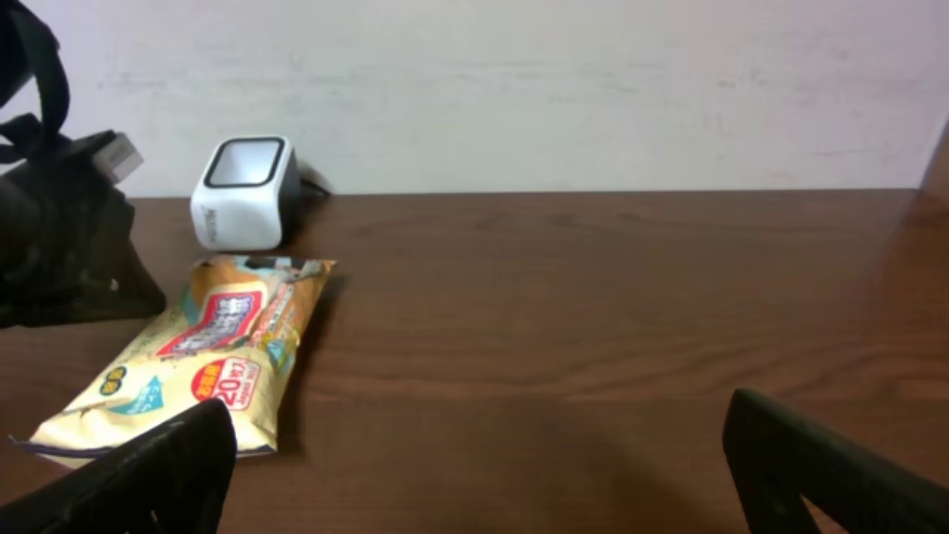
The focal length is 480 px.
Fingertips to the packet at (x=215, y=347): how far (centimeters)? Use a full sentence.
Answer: From the end effector fingertips to the packet at (x=215, y=347) it is 26.4 centimetres.
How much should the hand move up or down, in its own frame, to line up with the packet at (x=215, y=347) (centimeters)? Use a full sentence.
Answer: The up/down move of the end effector in its own frame that lines it up with the packet at (x=215, y=347) is 10.3 centimetres down.
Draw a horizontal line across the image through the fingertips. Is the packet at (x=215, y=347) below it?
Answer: No.
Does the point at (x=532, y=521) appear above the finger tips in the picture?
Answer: No.
